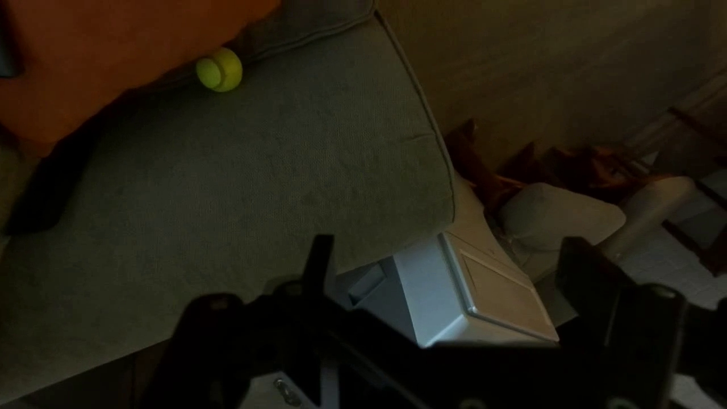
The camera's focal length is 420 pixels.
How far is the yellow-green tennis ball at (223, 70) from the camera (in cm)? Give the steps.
Real size ≈ 6.0 cm
Endpoints: (201, 82), (240, 61)
Apparent size = sqrt((240 - 201)^2 + (82 - 61)^2) = 44 px
Distance from the camera = focal length * real size / apparent size = 420 * 6.0 / 44 = 57.3 cm
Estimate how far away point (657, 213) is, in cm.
126.4
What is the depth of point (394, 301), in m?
0.74
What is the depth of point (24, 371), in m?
0.57
